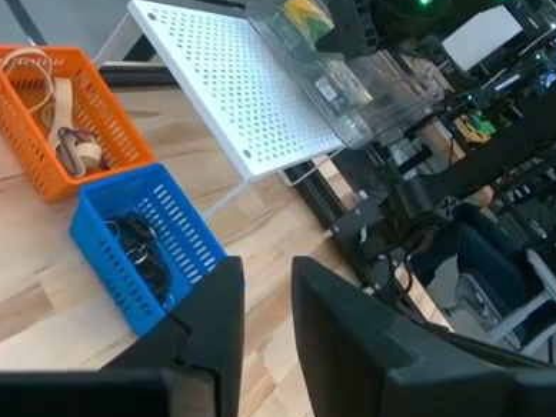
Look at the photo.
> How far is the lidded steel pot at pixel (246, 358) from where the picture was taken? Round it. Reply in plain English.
I can't answer that: there isn't a lidded steel pot in the photo.
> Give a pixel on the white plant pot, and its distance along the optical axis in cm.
I'd need a view that shows the white plant pot, and this one doesn't.
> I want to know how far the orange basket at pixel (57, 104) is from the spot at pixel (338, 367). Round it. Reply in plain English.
That's roughly 45 cm.
